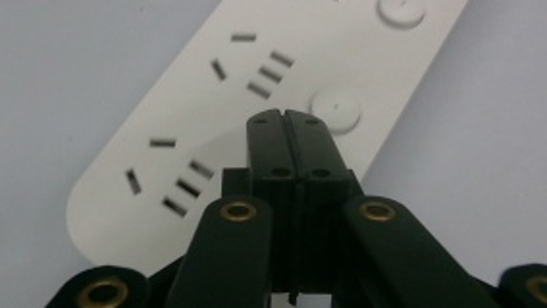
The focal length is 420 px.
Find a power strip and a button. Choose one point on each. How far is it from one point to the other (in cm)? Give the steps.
Power strip: at (318, 41), depth ≈ 13.0 cm
Button: at (401, 4), depth ≈ 13.1 cm
Offset in the image plane ≈ 2.9 cm
Depth offset = 13.1 − 13.0 = 0.1 cm
Total distance = √(offset in the image plane² + depth offset²) = √(2.9² + 0.1²) = 2.9 cm
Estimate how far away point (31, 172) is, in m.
0.154
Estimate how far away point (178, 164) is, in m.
0.118
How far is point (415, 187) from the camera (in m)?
0.144
